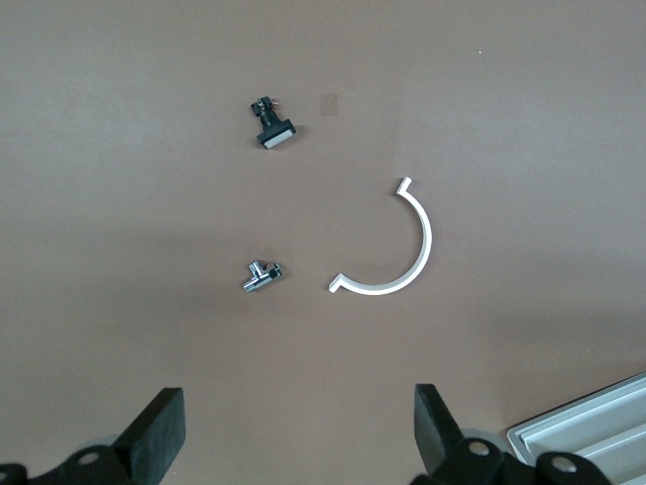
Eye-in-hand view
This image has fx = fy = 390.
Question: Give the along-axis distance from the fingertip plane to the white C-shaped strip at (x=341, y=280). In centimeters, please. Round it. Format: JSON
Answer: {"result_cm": 41}

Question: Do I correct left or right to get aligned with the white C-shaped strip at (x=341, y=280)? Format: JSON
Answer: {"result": "right"}

